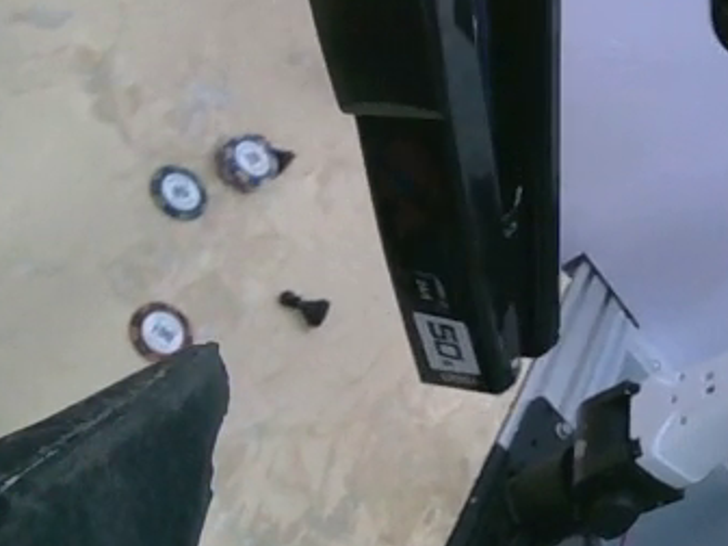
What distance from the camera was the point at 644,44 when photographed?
78.4 cm

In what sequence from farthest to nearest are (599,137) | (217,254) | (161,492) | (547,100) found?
1. (599,137)
2. (217,254)
3. (547,100)
4. (161,492)

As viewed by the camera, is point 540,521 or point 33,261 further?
point 540,521

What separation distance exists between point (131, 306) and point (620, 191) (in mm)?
490

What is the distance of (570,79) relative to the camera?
0.84 meters

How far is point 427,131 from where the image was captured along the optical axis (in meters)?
0.19

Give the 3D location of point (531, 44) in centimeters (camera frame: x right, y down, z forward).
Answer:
(4.1, -5.5, 21.8)

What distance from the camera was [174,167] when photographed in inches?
25.93

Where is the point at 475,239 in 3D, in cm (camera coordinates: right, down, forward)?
(2.5, -0.7, 20.7)

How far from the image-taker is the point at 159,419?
128 millimetres

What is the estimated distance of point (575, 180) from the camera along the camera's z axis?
35.45 inches

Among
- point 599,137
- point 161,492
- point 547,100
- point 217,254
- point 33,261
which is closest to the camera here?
point 161,492

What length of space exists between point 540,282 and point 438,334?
0.03 m

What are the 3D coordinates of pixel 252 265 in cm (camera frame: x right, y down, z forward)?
(-7.2, -0.6, 66.8)

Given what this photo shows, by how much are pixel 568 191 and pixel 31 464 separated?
849 mm

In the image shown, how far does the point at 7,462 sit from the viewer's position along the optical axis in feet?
0.34

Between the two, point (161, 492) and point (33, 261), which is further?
point (33, 261)

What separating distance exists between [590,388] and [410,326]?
0.67m

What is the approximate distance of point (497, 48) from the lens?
215mm

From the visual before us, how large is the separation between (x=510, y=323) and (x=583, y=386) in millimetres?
650

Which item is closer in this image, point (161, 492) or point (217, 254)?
point (161, 492)

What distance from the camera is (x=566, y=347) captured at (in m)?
0.86

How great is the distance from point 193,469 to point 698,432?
20.00 inches
